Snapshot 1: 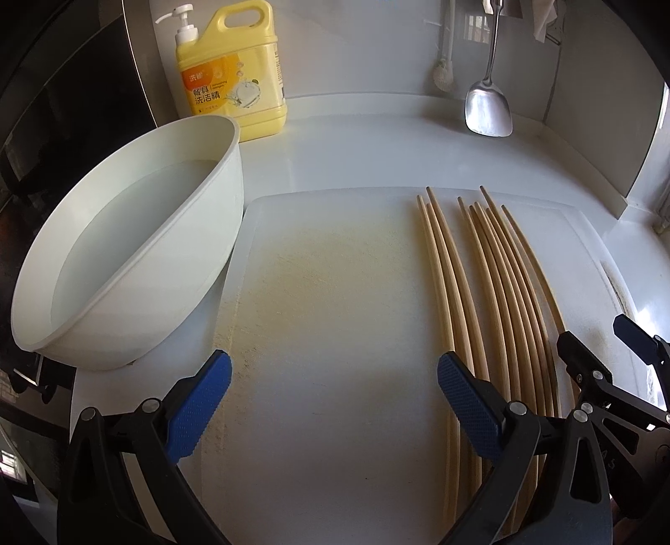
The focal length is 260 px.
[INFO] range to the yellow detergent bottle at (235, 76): 23.3 cm.
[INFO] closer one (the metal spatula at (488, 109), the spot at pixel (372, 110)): The metal spatula at (488, 109).
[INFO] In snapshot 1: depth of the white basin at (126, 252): 17.5 cm.
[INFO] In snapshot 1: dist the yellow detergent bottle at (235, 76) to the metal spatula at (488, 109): 37.4 cm.
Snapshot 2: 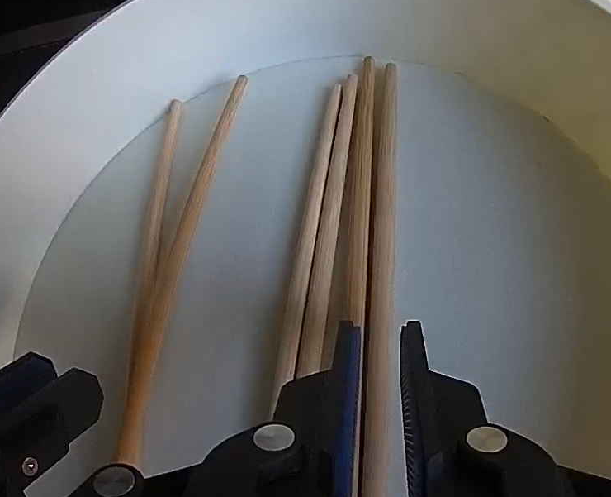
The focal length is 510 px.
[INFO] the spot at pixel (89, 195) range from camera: 22.3 cm.
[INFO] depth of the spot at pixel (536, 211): 15.2 cm.
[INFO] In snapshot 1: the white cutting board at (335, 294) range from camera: 15.4 cm.
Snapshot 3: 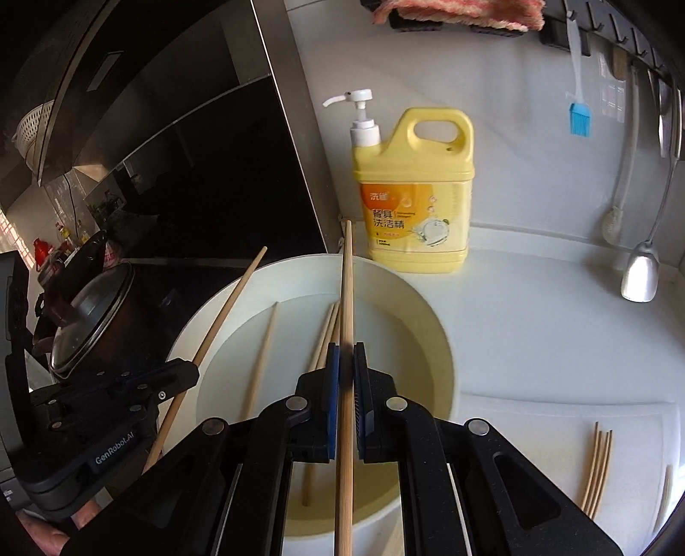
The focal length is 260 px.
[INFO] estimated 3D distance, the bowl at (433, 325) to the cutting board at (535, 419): 14.7 cm.
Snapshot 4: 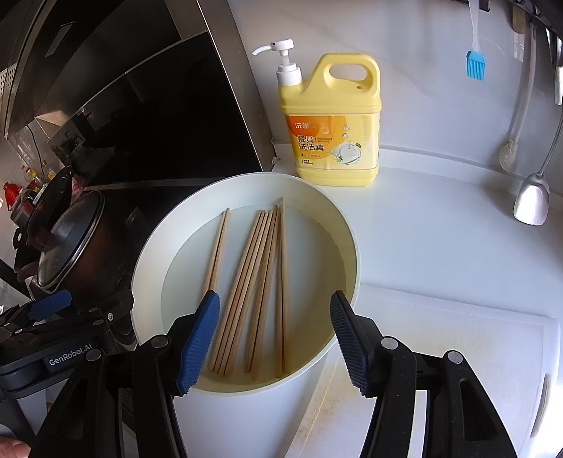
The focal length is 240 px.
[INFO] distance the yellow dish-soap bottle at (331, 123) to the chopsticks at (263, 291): 23.6 cm.
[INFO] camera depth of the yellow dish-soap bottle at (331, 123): 29.0 cm.
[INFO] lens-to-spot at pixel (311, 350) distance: 22.8 cm.
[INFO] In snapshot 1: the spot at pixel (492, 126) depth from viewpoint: 30.2 cm.
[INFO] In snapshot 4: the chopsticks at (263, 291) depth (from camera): 27.9 cm.
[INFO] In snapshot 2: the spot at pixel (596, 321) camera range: 13.4 cm.
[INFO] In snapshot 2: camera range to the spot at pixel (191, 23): 19.0 cm.
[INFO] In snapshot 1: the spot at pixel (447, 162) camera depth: 26.1 cm.
